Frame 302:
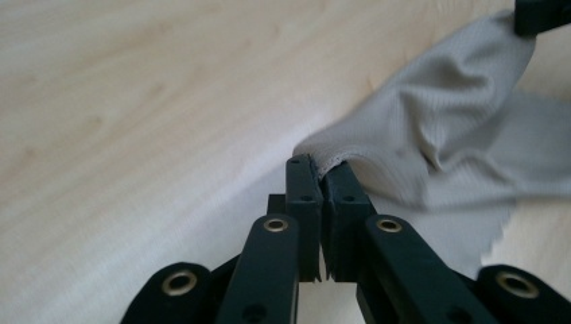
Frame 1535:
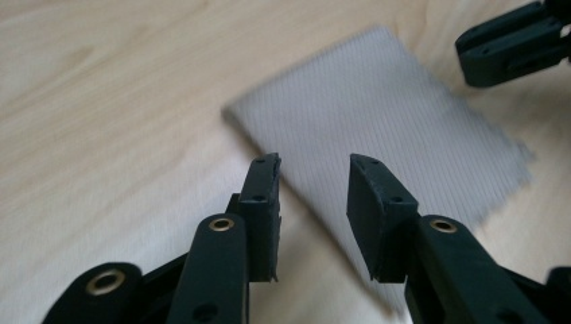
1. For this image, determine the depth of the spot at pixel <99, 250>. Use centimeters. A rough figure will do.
Around 12 centimeters.
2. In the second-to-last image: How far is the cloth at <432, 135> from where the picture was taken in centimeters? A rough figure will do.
The depth is 19 centimeters.
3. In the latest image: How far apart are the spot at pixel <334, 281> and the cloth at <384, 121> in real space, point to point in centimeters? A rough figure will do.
That's roughly 9 centimeters.
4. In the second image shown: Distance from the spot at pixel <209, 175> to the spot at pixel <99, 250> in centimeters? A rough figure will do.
Around 5 centimeters.
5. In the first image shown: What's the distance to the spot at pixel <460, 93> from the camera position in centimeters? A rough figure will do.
Around 19 centimeters.
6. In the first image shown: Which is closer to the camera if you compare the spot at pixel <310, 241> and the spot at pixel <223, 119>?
Pretty sure it's the spot at pixel <310, 241>.
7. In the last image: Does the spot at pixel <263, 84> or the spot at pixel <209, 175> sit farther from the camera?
That would be the spot at pixel <263, 84>.
